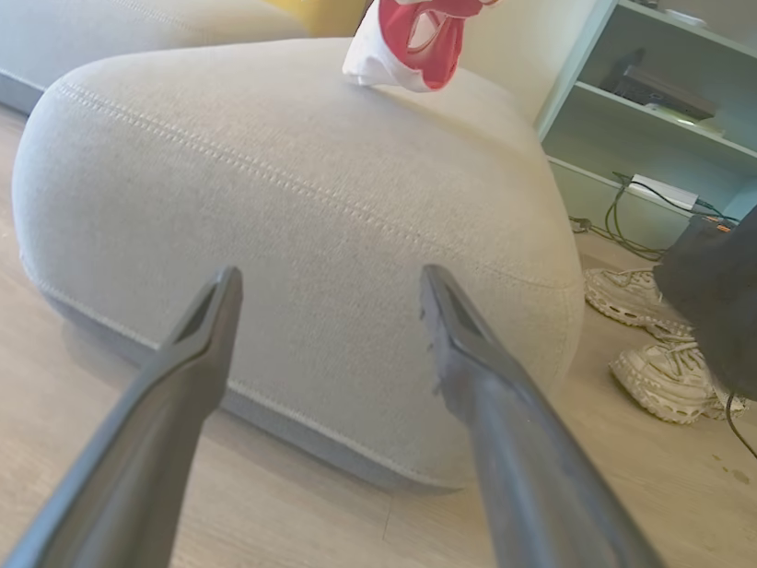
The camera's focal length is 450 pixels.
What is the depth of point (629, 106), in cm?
137.0
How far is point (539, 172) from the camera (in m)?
0.545
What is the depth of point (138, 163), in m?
0.393
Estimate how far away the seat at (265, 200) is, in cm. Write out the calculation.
Real size ≈ 52.5 cm
Edges: (47, 91), (574, 355)
Apparent size = √((574 - 47)² + (355 - 91)²) = 589 px
Depth = focal length · real size / apparent size = 450 · 52.5 / 589 = 40.1 cm
